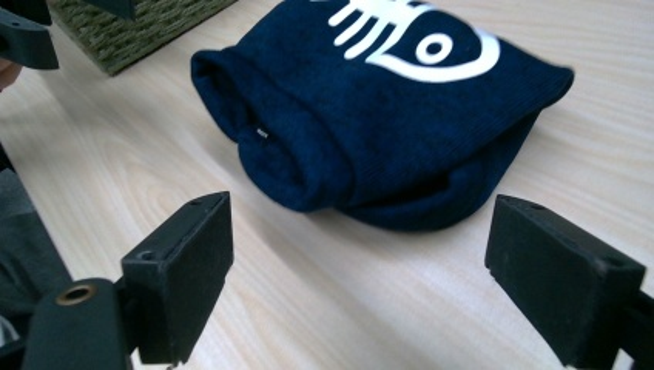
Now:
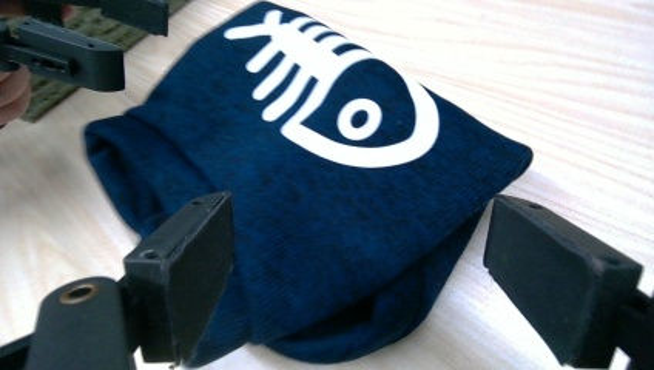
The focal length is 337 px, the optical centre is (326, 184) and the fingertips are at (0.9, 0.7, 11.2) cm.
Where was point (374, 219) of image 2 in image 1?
[450, 114]
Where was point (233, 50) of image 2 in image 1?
[317, 8]
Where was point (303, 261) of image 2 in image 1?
[392, 142]
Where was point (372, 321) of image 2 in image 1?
[448, 190]
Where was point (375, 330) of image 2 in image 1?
[451, 197]
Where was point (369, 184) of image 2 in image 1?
[444, 91]
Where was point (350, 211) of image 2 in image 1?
[429, 110]
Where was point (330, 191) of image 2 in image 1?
[412, 97]
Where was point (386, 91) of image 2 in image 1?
[456, 28]
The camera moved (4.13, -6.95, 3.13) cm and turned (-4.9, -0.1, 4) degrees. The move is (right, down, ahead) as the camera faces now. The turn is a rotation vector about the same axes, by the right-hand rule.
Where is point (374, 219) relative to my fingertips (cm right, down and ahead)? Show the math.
Match in image 1: (450, 114)
Lens distortion: small
Corrected for the turn = (450, 114) rotated by (4.9, 0.1, -4) degrees = (447, 74)
Parallax in y = 74 - 219 = -145 px
Pixels from centre = 74 - 184 = -110 px
Depth = (focal length * move down - pixels from centre * move ahead) / parallax = (337 * (-6.95) - (-110) * 3.13) / (-145) = (-2342.15 - (-344.3)) / (-145) = -1997.85 / (-145) = 13.8 cm
Right of the camera = (x - centre x) * depth / focal length = (374 - 326) * 13.8 / 337 = 2.0 cm
Down from the camera = (y - centre y) * depth / focal length = (219 - 184) * 13.8 / 337 = 1.4 cm
Offset = (right, down, depth) - fingertips = (2.0, 1.4, 13.8) - (0.9, 0.7, 11.2) = (1.1, 0.7, 2.6) cm
Between the fingers? no
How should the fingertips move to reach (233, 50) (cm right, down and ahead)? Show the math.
Match in image 1: (317, 8)
Lens distortion: small
Corrected for the turn = (317, 8) rotated by (4.9, 0.1, -4) degrees = (303, -29)
Parallax in y = -29 - 50 = -79 px
Pixels from centre = -29 - 184 = -213 px
Depth = (focal length * move down - pixels from centre * move ahead) / parallax = (337 * (-6.95) - (-213) * 3.13) / (-79) = (-2342.15 - (-666.69)) / (-79) = -1675.46 / (-79) = 21.2 cm
Right of the camera = (x - centre x) * depth / focal length = (233 - 326) * 21.2 / 337 = -5.9 cm
Down from the camera = (y - centre y) * depth / focal length = (50 - 184) * 21.2 / 337 = -8.4 cm
Offset = (right, down, depth) - fingertips = (-5.9, -8.4, 21.2) - (0.9, 0.7, 11.2) = (-6.8, -9.1, 10.0) cm
Between the fingers? no
